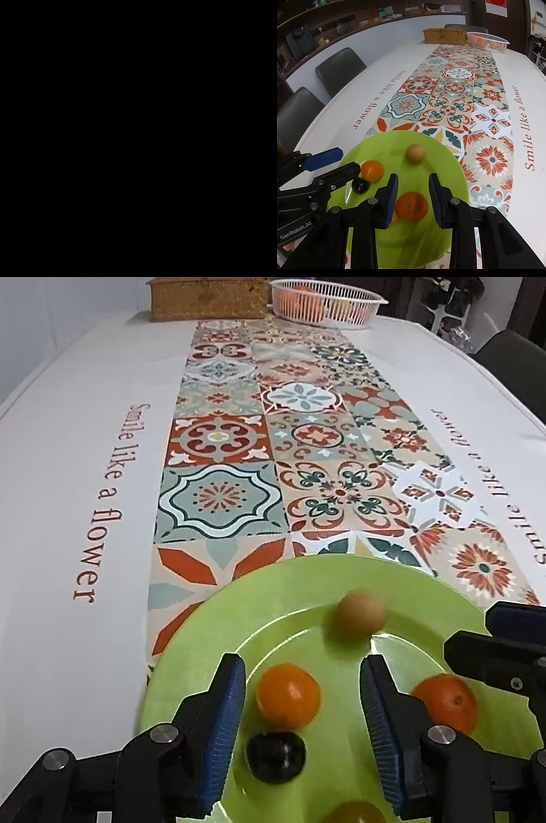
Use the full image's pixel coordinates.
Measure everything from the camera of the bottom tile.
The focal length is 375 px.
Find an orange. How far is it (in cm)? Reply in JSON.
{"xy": [287, 697], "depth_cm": 16.0}
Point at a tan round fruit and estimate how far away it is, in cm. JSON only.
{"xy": [359, 613], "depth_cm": 20.6}
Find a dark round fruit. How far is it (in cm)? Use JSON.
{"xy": [275, 757], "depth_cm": 15.1}
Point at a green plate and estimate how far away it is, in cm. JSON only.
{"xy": [197, 636], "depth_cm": 19.0}
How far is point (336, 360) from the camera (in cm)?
52.3
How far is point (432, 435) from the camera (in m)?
0.401
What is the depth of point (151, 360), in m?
0.470
